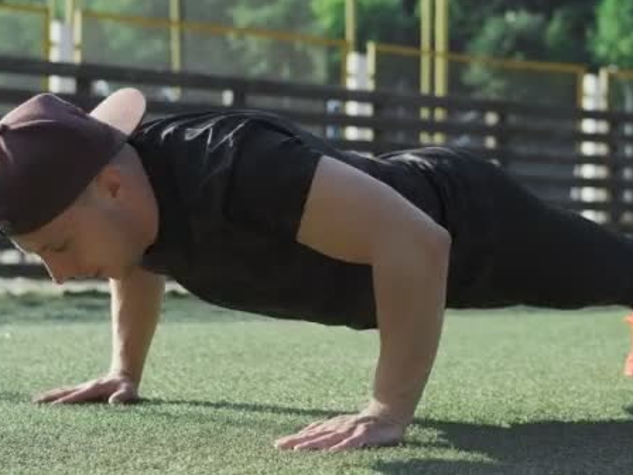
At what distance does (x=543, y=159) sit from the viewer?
27.4 feet

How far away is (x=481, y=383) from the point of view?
9.47ft

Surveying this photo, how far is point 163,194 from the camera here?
1944 mm

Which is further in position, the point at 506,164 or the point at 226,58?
the point at 226,58

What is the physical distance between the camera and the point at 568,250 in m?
2.39

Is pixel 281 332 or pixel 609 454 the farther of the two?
pixel 281 332

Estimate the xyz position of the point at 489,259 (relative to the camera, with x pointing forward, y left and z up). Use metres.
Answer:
(2.30, -0.31, -0.04)

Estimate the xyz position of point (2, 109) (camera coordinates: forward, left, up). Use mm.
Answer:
(7649, 1883, 766)

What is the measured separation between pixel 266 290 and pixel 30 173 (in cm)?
47

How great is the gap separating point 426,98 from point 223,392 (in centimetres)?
547

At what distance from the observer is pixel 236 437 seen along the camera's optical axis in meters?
2.04

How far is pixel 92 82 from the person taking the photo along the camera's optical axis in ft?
21.9

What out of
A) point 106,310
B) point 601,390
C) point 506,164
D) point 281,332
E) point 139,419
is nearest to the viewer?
point 139,419

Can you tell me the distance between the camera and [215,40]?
33.8 feet

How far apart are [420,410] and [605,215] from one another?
6482 mm

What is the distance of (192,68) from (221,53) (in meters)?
0.29

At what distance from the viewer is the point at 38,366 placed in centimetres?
312

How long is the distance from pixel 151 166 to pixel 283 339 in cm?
213

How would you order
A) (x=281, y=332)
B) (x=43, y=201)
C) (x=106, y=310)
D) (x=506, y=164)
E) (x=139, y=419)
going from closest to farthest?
1. (x=43, y=201)
2. (x=139, y=419)
3. (x=281, y=332)
4. (x=106, y=310)
5. (x=506, y=164)

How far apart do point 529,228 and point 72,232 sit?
909 mm

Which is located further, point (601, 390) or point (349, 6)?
point (349, 6)

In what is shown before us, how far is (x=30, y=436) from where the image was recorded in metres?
2.01

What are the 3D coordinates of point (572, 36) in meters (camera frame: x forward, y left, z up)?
(29.47, -5.89, 4.62)
